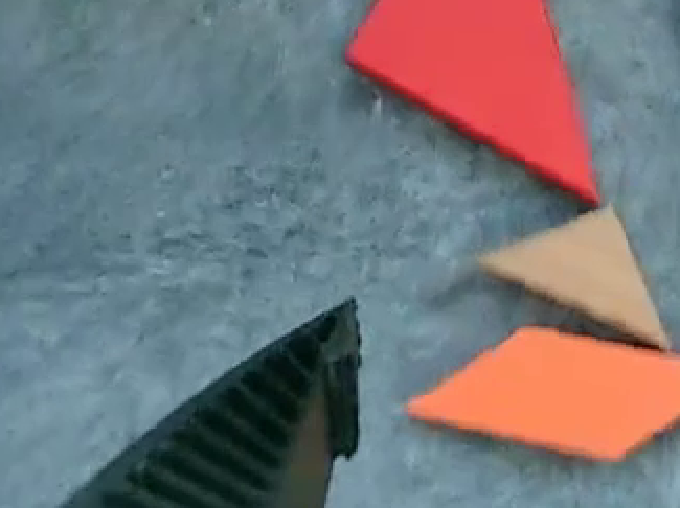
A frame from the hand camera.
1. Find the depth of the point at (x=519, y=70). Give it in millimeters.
209 mm
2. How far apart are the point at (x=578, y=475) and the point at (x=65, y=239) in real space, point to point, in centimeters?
13.5 cm
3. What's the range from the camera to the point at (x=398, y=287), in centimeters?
22.4 cm
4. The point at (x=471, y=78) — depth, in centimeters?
21.1 cm
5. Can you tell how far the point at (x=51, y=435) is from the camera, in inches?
9.4 in
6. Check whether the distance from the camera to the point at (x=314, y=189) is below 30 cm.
yep
